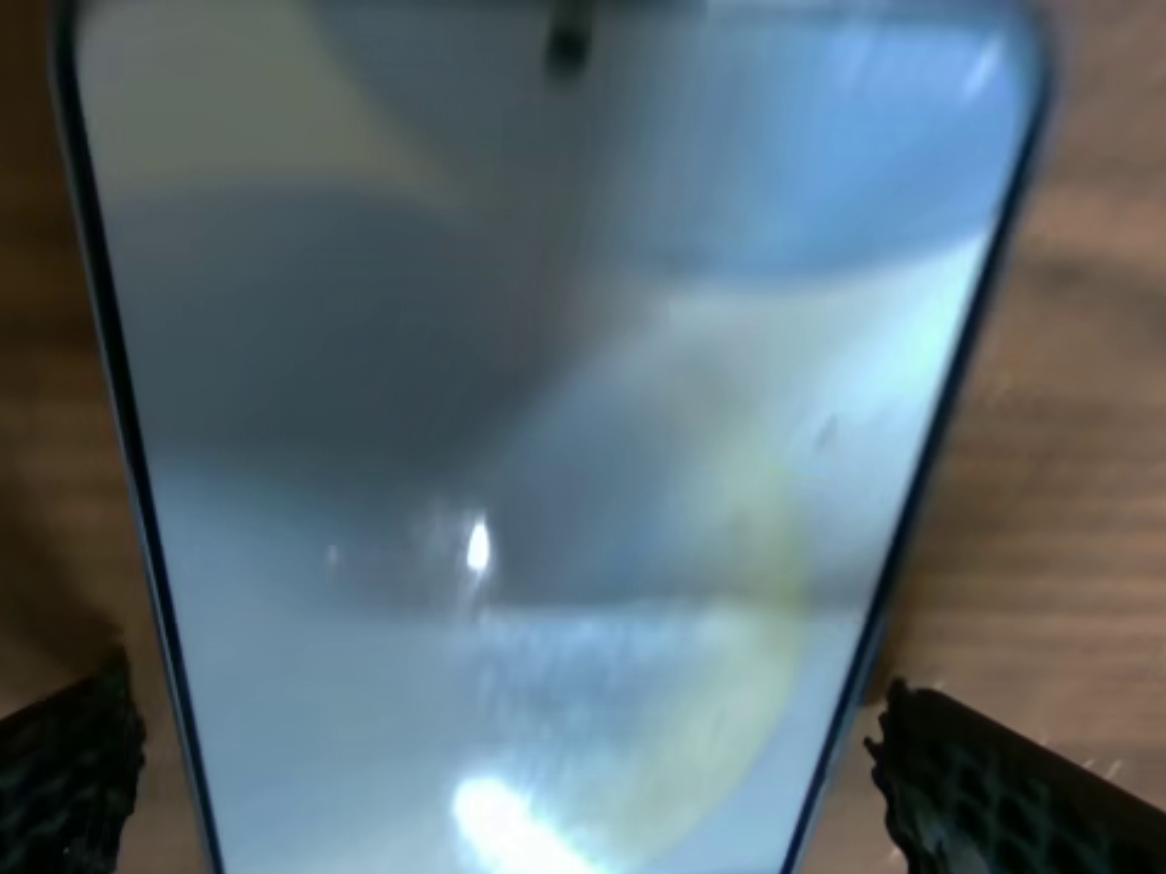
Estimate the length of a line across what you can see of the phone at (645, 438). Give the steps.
True size ≈ 8.9 cm
Endpoints: (122, 438), (935, 438)
Apparent size = 935 - 122 = 813 px
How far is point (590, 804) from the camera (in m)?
0.11
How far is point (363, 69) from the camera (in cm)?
6.7
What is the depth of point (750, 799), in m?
0.11
